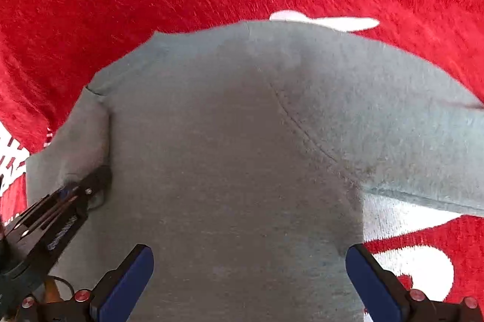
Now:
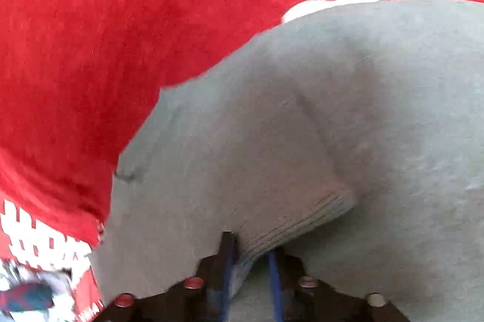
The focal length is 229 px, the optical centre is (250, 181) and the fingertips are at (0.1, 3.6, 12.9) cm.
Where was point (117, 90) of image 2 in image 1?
[125, 18]
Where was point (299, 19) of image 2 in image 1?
[278, 22]
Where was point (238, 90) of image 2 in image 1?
[211, 56]
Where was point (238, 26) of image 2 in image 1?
[234, 8]
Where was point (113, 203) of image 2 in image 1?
[72, 113]
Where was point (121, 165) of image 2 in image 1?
[95, 81]
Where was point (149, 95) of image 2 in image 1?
[146, 31]
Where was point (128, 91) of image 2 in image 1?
[132, 22]
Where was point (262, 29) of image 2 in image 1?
[250, 18]
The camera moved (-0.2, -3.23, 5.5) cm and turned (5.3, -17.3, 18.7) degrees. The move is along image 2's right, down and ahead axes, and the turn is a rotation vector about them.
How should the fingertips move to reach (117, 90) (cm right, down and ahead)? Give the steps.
In image 1: (125, 18)
Lens distortion: too large to triangulate
Estimated depth ≈ 18.2 cm
Right of the camera ≈ -12.8 cm
Down from the camera ≈ -8.8 cm
From the fingertips = (right, down, depth) - fingertips = (-12.8, -8.8, 18.2) - (0.1, 3.6, 12.9) = (-12.9, -12.4, 5.3) cm
Between the fingers? no
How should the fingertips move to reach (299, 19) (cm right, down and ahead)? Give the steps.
In image 1: (278, 22)
Lens distortion: too large to triangulate
Estimated depth ≈ 14.8 cm
Right of the camera ≈ 4.0 cm
Down from the camera ≈ -13.2 cm
From the fingertips = (right, down, depth) - fingertips = (4.0, -13.2, 14.8) - (0.1, 3.6, 12.9) = (3.9, -16.8, 1.9) cm
Between the fingers? no
